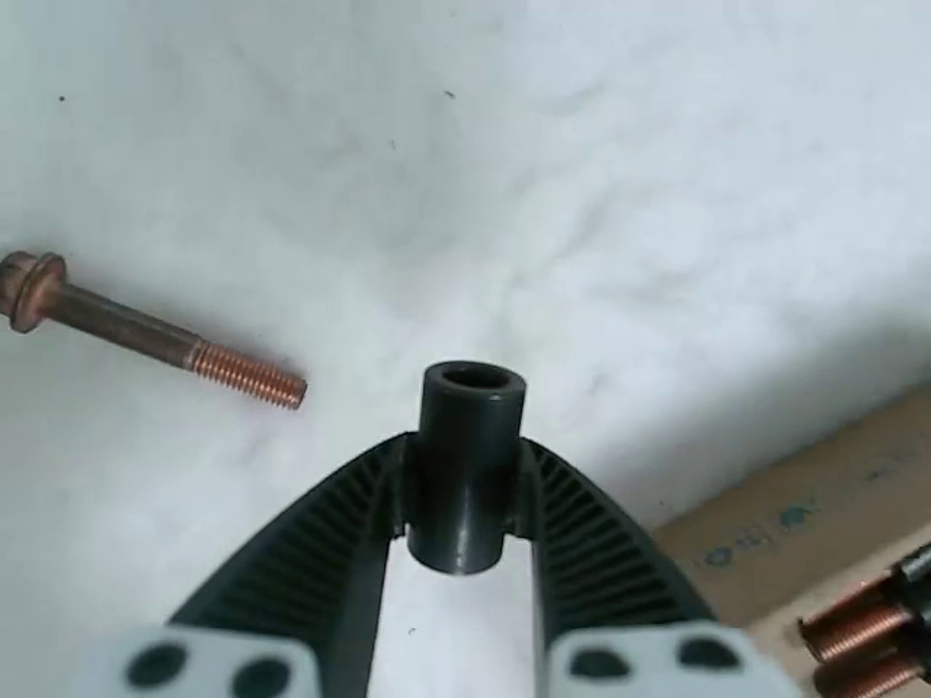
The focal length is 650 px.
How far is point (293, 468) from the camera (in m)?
0.18
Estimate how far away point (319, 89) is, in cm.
16.2
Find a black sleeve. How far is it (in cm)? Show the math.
Pixel: (469, 463)
Edges: (448, 574), (481, 362)
Apparent size = √((481 − 448)² + (574 − 362)²) = 215 px
Real size ≈ 4.1 cm
Distance = focal length × real size / apparent size = 650 × 4.1 / 215 = 12.4 cm
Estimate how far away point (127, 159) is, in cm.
15.9
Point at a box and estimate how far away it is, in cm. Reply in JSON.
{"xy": [815, 525], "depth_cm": 16.8}
